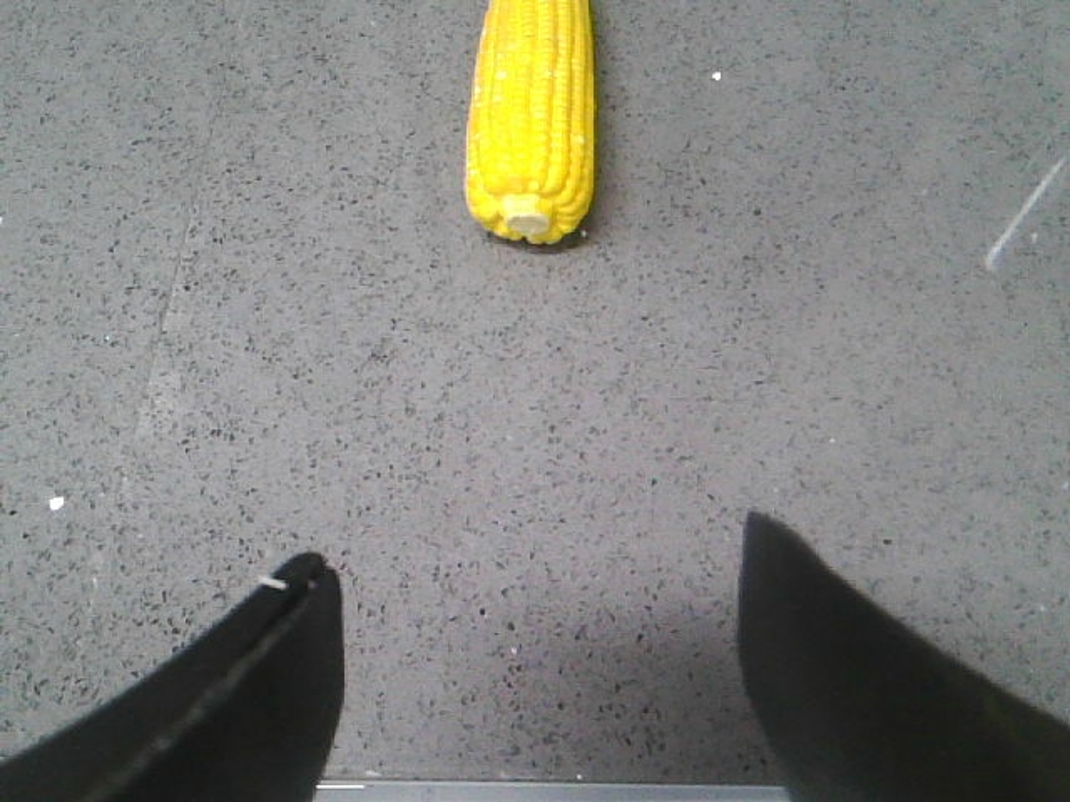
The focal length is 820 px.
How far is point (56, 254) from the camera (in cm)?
33.3
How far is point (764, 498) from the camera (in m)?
0.29
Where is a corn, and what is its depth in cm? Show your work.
Pixel: (529, 187)
Endpoints: (468, 121), (594, 121)
Span in the image = 594 - 468 = 126 px
True span ≈ 4.9 cm
Depth = focal length * true span / span in the image = 820 * 4.9 / 126 = 31.9 cm
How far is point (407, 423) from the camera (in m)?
0.30
